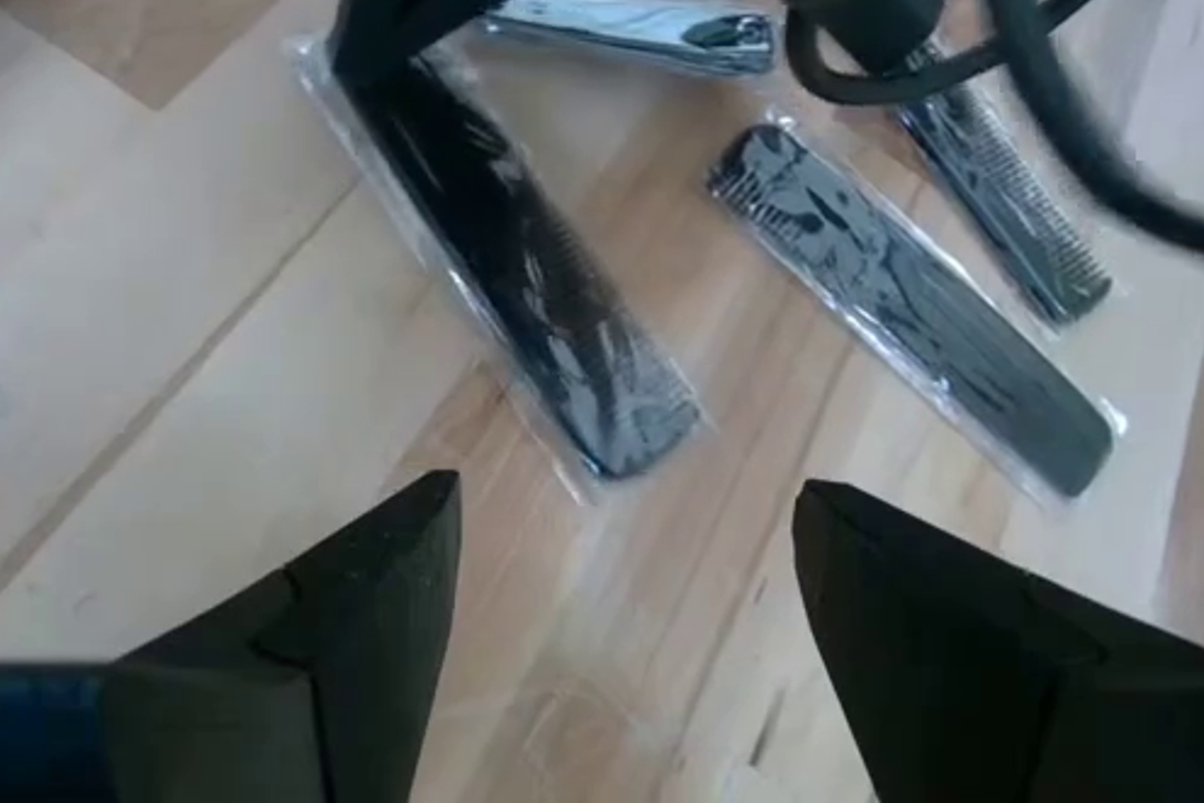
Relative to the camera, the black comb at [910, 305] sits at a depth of 8.2 in.
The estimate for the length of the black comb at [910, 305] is 5.1 in.
